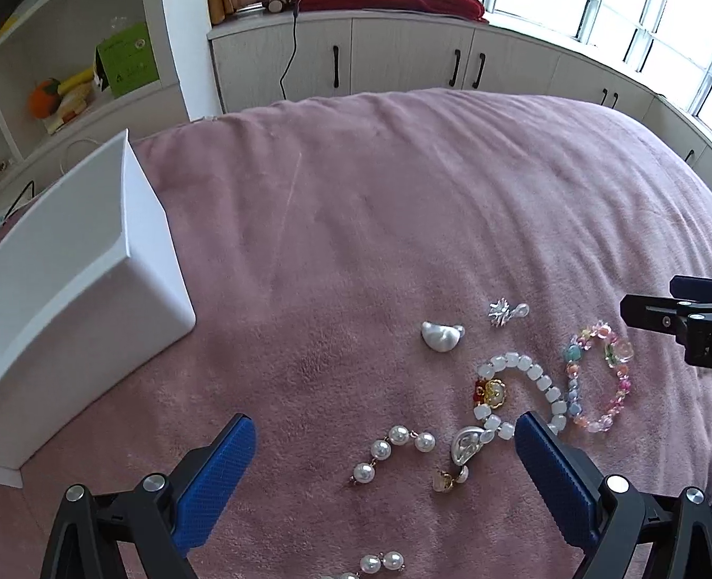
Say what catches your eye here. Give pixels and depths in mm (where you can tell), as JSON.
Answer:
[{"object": "white bead bracelet", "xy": [524, 389]}, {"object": "white box", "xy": [68, 299]}, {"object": "pink blanket", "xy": [379, 199], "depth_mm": 269}, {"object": "silver snowflake earring", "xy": [505, 309], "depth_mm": 210}, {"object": "curved pearl string", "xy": [380, 449]}]

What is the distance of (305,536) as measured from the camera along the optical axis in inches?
5.46

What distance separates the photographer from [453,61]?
75.0 cm

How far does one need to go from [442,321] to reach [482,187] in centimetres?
15.0

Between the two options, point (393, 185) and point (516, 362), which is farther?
point (393, 185)

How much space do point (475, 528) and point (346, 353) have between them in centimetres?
13.4

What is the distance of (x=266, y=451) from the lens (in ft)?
0.54

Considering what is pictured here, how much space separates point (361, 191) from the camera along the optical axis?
0.905 feet

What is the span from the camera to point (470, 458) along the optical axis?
0.532 feet

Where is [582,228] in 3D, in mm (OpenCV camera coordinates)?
(216, -66, 254)

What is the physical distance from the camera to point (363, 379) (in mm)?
188

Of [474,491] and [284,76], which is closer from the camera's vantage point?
[474,491]

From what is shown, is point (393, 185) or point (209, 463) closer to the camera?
point (209, 463)

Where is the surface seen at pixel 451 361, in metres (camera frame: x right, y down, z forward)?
(0.061, 0.045, 0.195)

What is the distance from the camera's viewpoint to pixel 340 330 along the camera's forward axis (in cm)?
20.5

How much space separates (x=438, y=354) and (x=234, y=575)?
0.627ft

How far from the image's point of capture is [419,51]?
71.7cm

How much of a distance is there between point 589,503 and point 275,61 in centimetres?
93.6
